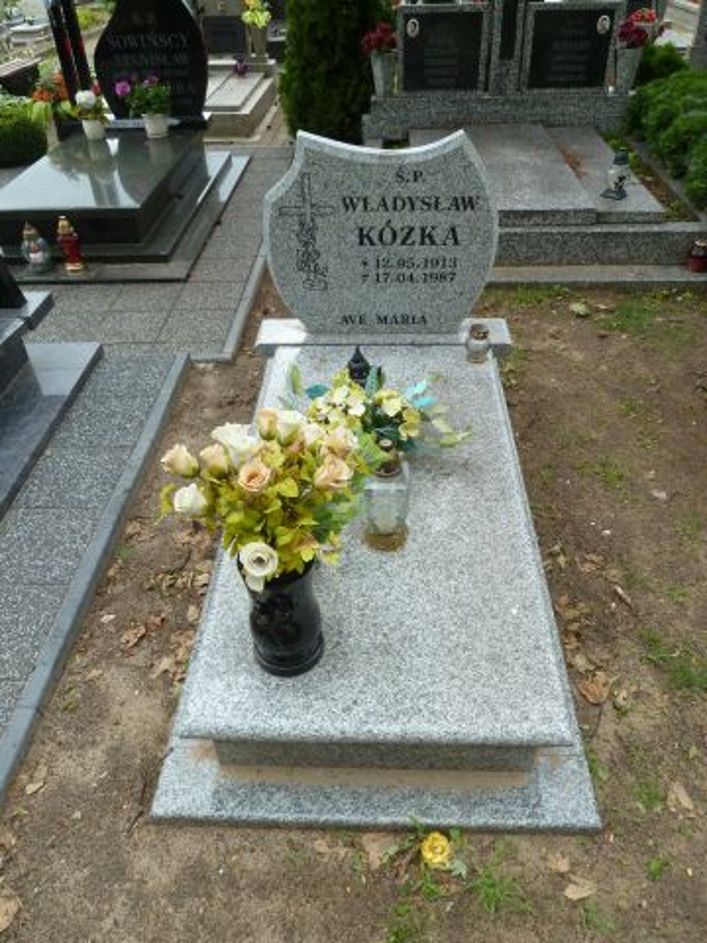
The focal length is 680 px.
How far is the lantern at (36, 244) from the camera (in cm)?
332.3
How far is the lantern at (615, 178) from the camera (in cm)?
315.7
